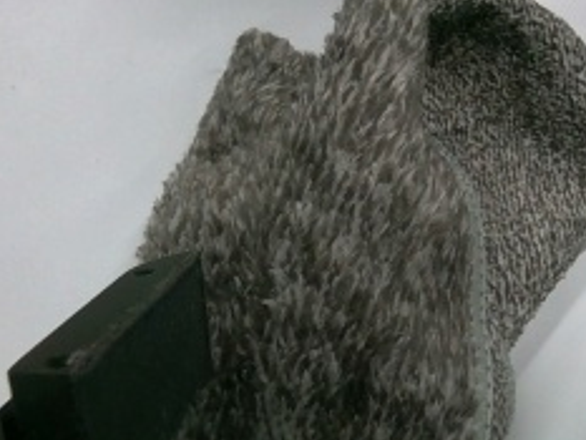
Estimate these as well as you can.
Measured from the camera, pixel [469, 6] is 15.5 cm away.
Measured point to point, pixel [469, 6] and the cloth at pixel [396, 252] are 8.9 cm apart.
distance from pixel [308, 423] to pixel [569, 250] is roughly 9.6 cm
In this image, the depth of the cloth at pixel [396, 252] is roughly 10.8 cm.
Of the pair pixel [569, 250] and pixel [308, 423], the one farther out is pixel [569, 250].
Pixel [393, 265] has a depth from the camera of 10.8 cm.
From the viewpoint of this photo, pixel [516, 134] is 16.8 cm away.
